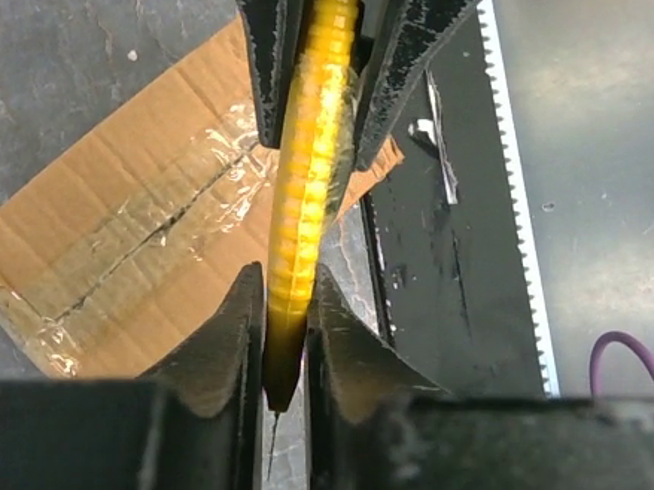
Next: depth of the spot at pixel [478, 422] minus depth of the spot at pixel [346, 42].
Approx. -6.3 cm.
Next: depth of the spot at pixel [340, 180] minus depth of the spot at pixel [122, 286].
Approx. -15.6 cm.
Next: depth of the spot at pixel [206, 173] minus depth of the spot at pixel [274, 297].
Approx. 16.7 cm.
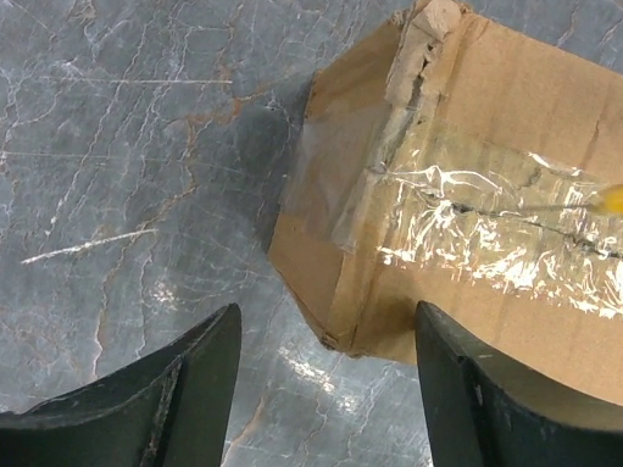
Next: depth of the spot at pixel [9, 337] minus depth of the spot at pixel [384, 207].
Approx. 11.0 cm.
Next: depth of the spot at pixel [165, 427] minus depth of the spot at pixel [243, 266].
Approx. -18.9 cm.
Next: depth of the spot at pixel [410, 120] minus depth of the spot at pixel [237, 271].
Approx. -13.1 cm.
